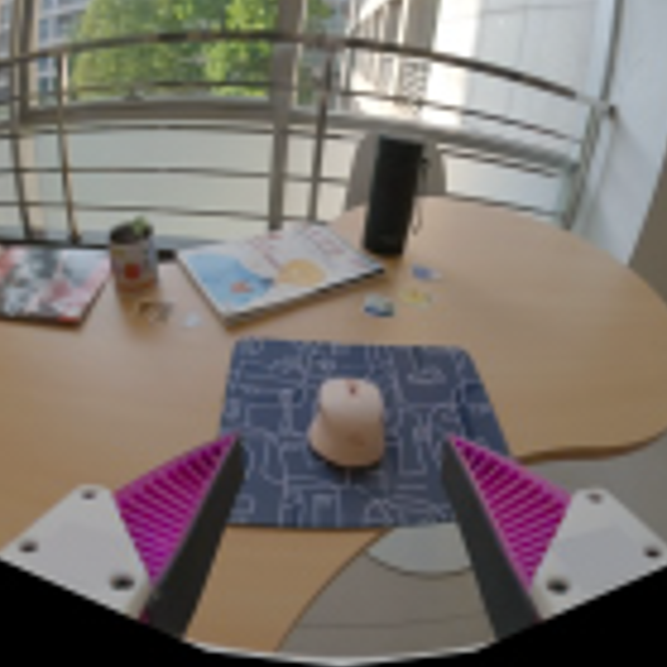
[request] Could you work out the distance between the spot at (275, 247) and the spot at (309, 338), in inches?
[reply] 9.1 in
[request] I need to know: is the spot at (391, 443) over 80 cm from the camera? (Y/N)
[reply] N
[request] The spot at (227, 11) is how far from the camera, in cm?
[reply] 134.4 cm
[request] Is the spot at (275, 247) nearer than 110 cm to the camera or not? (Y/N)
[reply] Y
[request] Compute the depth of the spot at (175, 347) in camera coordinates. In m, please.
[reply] 0.494 m
